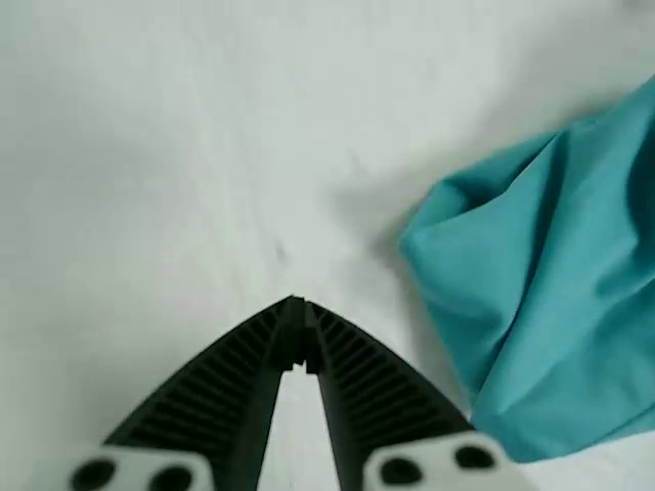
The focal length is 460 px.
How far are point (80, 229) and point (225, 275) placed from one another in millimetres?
73

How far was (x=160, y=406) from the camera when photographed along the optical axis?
89 mm

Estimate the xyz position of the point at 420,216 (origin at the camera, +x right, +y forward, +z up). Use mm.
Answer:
(41, 205, 13)

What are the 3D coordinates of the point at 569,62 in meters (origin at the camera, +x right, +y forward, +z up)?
(0.102, 0.195, 0.077)

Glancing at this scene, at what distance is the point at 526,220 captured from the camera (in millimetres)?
203

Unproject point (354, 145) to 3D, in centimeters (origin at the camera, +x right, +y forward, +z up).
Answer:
(1.2, 20.7, 4.5)

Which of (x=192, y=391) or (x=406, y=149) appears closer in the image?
(x=192, y=391)

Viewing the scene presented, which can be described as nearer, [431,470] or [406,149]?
[431,470]

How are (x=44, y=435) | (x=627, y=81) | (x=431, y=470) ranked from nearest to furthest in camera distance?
1. (x=431, y=470)
2. (x=627, y=81)
3. (x=44, y=435)

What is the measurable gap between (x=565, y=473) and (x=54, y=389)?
0.268 metres

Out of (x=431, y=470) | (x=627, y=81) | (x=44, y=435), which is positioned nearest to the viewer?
(x=431, y=470)

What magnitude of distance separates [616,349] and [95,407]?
0.259 m

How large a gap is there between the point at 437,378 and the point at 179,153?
165mm

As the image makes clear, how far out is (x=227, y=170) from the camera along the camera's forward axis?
0.701ft

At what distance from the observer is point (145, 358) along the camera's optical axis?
0.778 ft

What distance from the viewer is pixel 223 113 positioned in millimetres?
209

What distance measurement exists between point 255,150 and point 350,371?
137 mm

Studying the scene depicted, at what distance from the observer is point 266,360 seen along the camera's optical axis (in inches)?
4.06

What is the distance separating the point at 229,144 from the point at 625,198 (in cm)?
17.4

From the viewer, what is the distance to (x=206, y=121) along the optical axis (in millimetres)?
210

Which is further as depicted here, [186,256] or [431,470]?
[186,256]

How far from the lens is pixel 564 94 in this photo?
19.8 centimetres

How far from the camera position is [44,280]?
0.231m
